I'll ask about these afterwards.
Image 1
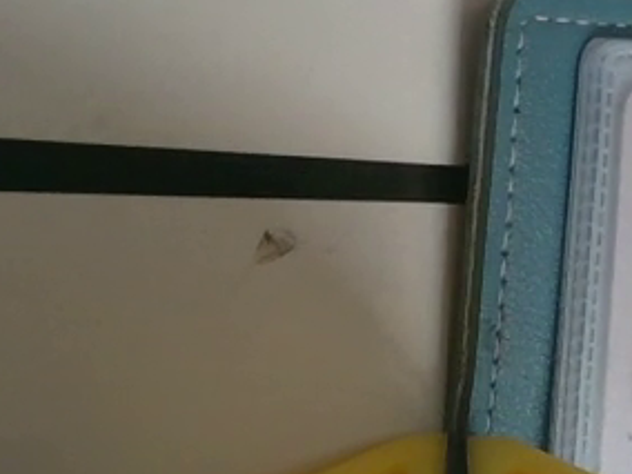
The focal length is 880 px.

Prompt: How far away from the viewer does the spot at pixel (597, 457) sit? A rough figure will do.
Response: 4 inches

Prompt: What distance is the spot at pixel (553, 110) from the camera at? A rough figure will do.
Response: 3 inches

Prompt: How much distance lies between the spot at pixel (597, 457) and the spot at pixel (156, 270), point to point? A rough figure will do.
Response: 2 inches

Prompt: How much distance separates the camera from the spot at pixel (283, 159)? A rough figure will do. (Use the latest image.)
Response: 3 inches

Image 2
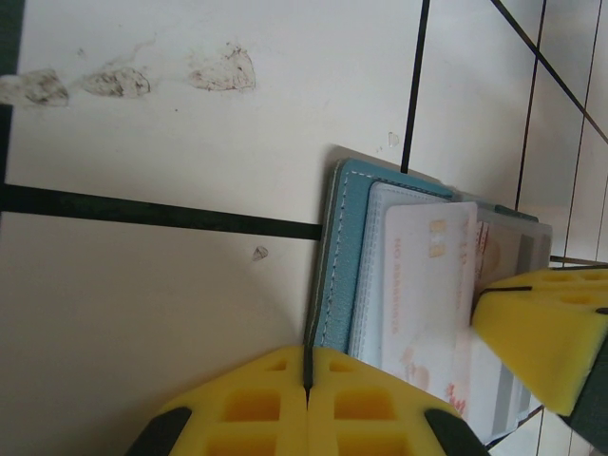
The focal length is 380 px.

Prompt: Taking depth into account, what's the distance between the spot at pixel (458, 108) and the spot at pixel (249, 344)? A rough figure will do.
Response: 4 inches

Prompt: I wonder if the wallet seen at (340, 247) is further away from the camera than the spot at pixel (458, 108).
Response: no

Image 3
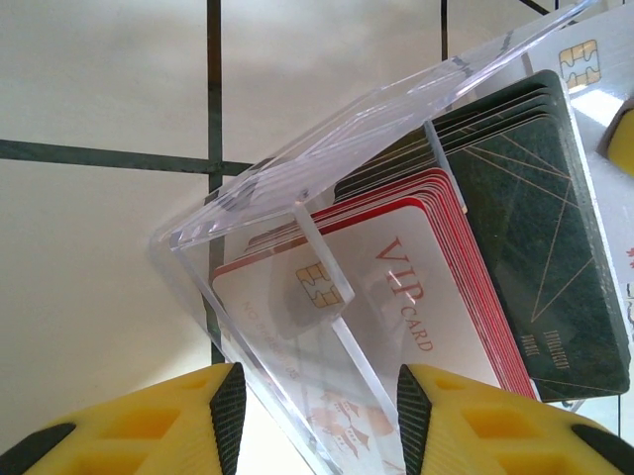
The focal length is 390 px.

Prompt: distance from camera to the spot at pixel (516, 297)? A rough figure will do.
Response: 4 inches

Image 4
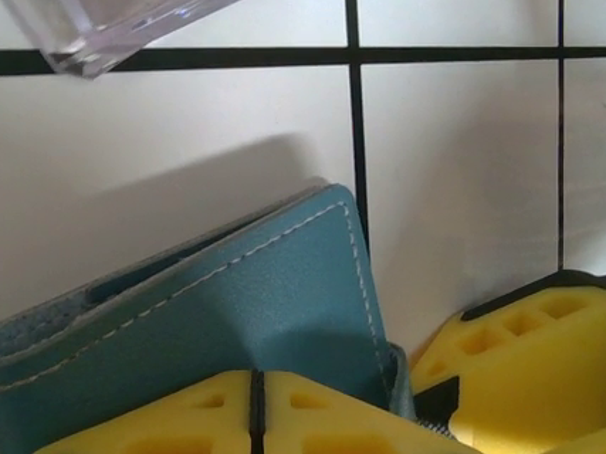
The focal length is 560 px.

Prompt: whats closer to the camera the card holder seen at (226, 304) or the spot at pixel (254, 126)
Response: the card holder seen at (226, 304)

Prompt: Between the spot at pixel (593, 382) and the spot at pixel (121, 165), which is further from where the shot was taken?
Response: the spot at pixel (593, 382)

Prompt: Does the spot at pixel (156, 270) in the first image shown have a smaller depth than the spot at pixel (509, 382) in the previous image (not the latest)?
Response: yes

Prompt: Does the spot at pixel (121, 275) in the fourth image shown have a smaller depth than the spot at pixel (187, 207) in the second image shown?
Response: no

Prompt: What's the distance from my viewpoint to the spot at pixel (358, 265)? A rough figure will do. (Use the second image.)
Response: 4 inches

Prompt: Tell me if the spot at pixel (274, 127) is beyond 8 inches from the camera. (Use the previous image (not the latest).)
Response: no

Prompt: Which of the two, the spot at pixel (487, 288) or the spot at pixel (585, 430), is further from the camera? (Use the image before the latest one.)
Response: the spot at pixel (487, 288)

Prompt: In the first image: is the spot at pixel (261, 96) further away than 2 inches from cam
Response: yes

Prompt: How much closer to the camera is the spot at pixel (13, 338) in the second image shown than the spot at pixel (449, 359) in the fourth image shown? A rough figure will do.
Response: 4 inches

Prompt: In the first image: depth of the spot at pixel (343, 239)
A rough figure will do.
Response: 3 inches

